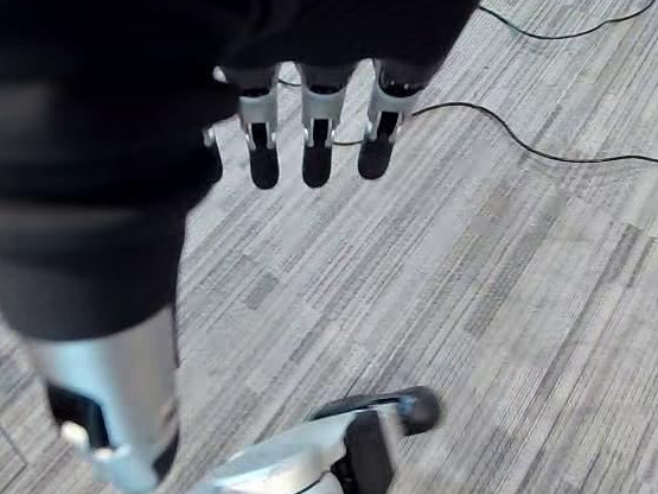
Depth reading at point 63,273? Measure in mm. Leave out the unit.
84
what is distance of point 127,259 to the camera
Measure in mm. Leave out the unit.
82
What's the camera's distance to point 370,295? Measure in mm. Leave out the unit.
589
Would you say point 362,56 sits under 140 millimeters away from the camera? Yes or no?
yes
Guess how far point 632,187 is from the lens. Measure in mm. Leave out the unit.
662
